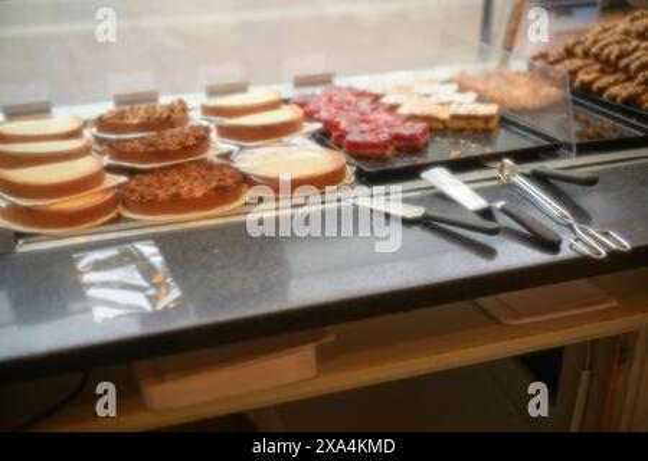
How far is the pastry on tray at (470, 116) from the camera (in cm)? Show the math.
Edge pixels: (448, 116), (500, 116)
Actual size ≈ 10.9 cm
Size in pixels = 500 - 448 = 52 px
Focal length ≈ 680 px
Depth = focal length × actual size / size in pixels = 680 × 10.9 / 52 = 142.5 cm
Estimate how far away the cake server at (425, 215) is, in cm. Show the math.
Edge pixels: (352, 201), (499, 231)
Actual size ≈ 23.5 cm
Size in pixels = √((499 - 352)² + (231 - 201)²) = 150 px
Depth = focal length × actual size / size in pixels = 680 × 23.5 / 150 = 106.5 cm
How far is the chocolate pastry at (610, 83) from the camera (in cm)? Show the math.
Edge pixels: (591, 92), (623, 73)
Actual size ≈ 8.6 cm
Size in pixels = √((623 - 591)² + (92 - 73)²) = 37 px
Depth = focal length × actual size / size in pixels = 680 × 8.6 / 37 = 158.1 cm
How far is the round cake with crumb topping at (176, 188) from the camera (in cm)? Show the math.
Edge pixels: (120, 203), (245, 178)
Actual size ≈ 20.7 cm
Size in pixels = √((245 - 120)² + (203 - 178)²) = 127 px
Depth = focal length × actual size / size in pixels = 680 × 20.7 / 127 = 110.8 cm
